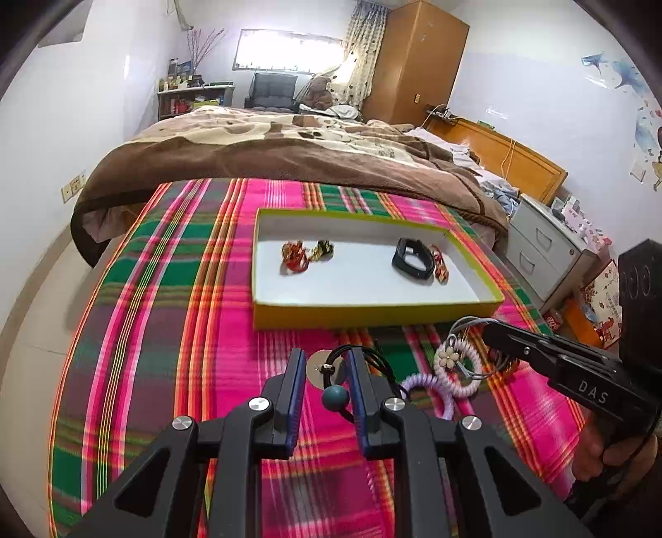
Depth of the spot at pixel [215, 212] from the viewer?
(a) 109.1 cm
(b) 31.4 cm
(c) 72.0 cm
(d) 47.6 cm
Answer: b
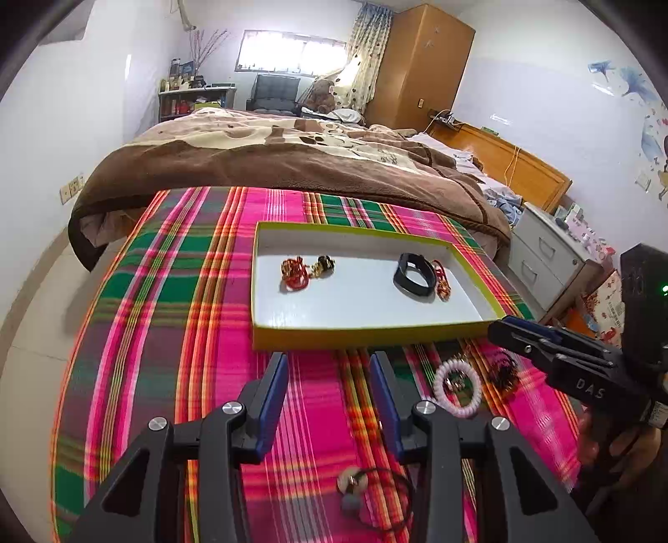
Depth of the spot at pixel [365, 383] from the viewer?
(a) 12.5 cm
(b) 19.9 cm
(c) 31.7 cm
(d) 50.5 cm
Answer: b
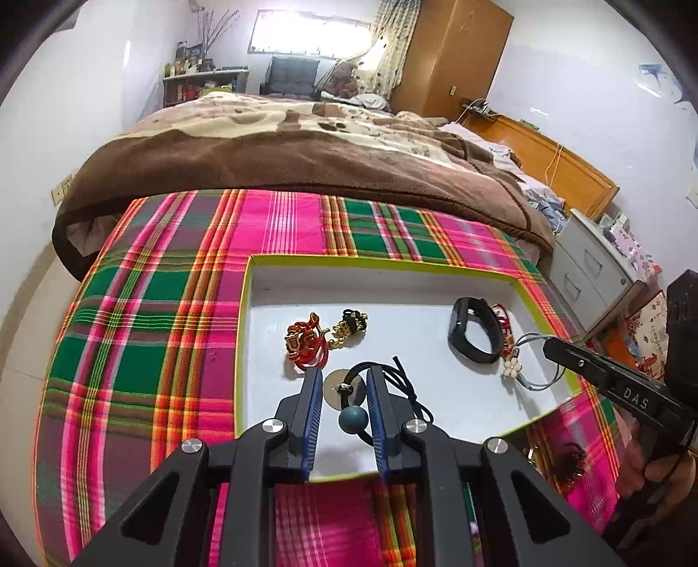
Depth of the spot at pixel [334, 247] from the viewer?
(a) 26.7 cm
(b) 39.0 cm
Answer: a
